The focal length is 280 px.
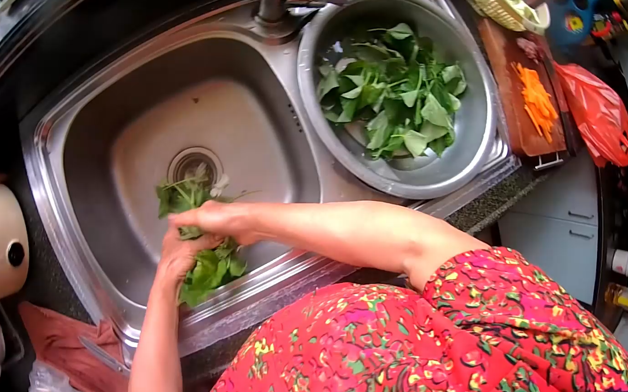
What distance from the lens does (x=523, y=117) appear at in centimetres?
41.1

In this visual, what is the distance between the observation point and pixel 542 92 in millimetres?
387

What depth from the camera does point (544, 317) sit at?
108 mm

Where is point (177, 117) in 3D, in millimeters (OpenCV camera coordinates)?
(-257, -154, 473)

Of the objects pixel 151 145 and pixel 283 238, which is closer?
pixel 283 238

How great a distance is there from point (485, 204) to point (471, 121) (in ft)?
0.51

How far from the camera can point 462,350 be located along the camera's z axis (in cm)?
12.1

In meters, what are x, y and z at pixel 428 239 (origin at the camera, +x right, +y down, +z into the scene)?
(0.107, 0.038, 0.243)

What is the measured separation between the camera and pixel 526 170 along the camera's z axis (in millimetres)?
444

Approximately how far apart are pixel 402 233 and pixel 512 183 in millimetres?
356

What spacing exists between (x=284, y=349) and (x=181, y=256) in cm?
20.7

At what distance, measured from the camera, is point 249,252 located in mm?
492

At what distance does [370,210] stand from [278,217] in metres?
0.10

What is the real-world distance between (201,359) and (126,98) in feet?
1.56

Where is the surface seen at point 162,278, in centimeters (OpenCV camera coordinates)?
(-19.2, 9.9, 30.4)

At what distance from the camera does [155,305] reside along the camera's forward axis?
0.29 meters

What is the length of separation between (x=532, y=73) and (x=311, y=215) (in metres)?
0.52

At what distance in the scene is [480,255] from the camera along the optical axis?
7.30 inches

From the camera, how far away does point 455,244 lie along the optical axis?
23.6 centimetres

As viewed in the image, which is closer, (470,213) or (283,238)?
(283,238)
